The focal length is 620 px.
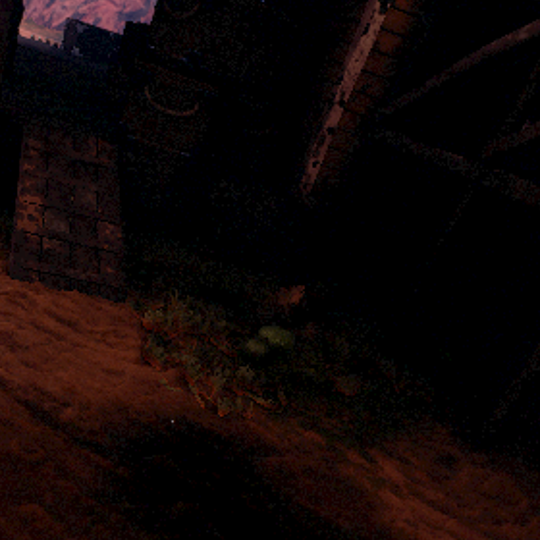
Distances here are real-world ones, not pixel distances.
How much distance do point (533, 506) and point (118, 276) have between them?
13.1 feet

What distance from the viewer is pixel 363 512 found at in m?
3.97

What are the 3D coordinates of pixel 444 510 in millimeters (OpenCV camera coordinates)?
(1204, 1699, 4414)

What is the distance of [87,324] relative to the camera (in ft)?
16.2

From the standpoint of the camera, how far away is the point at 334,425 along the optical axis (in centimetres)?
497

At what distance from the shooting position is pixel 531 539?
176 inches

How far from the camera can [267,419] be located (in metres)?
4.64

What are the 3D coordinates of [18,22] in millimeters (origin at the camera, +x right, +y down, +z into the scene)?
(-3613, -3436, 9128)

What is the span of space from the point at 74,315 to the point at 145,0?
46911 mm

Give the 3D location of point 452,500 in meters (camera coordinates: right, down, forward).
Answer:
(1.28, 1.67, 4.53)

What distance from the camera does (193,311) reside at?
5996 mm

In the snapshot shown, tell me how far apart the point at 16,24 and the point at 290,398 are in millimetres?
7098

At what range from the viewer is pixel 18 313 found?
467cm

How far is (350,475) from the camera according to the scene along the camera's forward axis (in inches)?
171

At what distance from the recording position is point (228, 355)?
5457 millimetres
